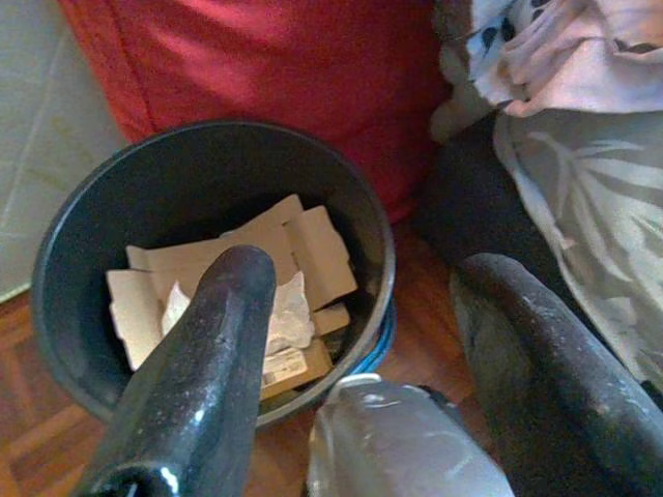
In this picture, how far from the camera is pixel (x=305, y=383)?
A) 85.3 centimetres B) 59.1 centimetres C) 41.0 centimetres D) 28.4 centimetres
C

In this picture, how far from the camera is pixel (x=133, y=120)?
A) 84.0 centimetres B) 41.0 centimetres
B

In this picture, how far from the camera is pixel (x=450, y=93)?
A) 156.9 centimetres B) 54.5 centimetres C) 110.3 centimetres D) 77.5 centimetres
B

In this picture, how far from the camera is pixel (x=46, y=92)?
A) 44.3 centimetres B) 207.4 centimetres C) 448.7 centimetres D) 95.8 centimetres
A

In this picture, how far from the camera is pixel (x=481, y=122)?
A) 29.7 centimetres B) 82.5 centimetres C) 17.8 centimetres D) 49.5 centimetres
D

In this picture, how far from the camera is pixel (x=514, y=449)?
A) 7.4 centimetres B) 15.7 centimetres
A

